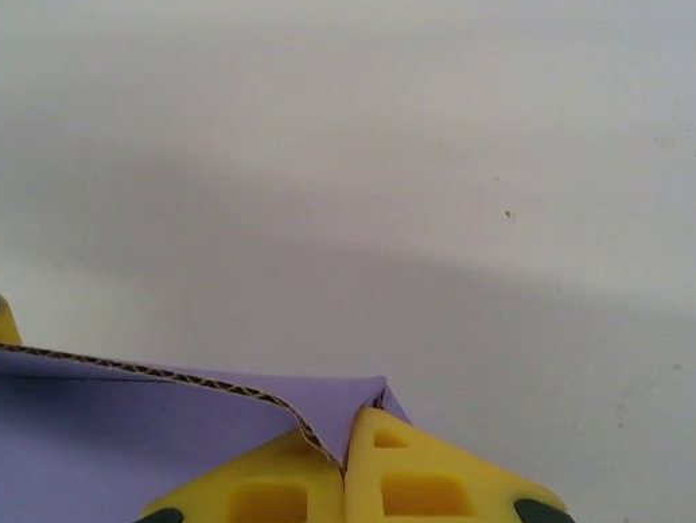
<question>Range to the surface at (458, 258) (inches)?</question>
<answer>Approximately 9.2 inches.</answer>
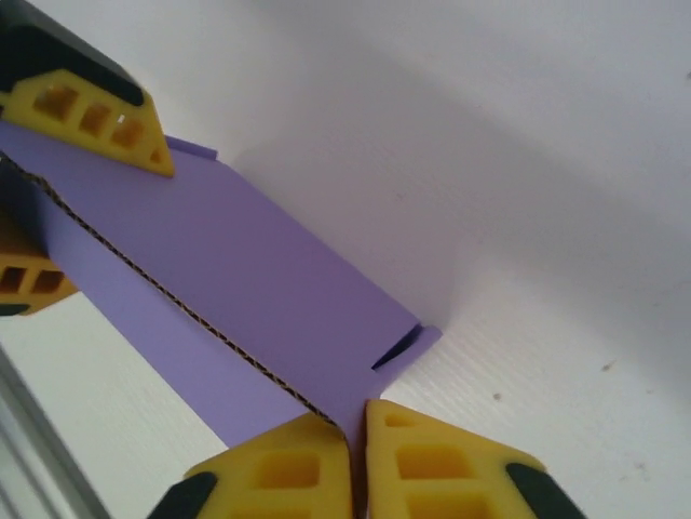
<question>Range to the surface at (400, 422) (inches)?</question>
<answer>Approximately 3.2 inches.</answer>
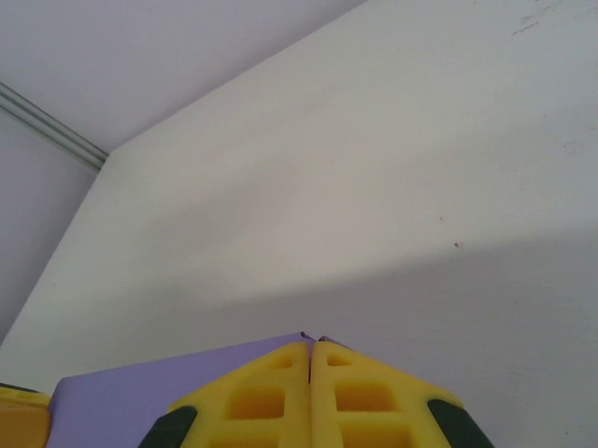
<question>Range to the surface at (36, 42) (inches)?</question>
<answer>Approximately 21.5 inches.</answer>
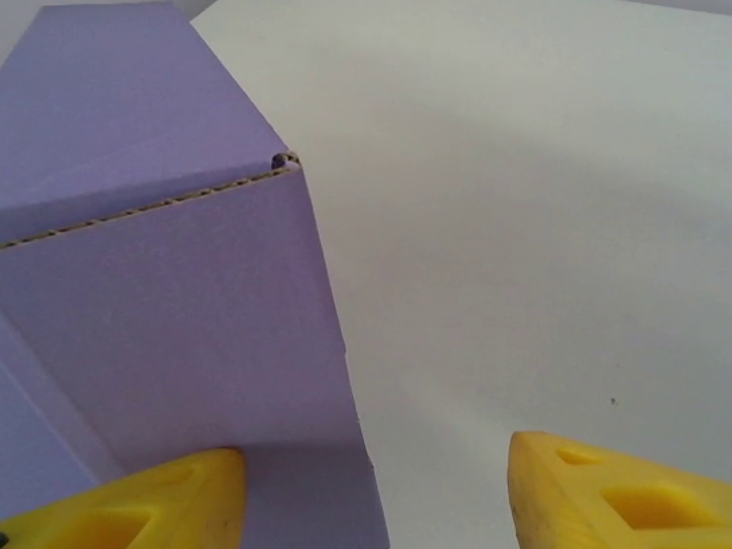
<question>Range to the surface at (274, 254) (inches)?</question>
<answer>Approximately 2.9 inches.</answer>
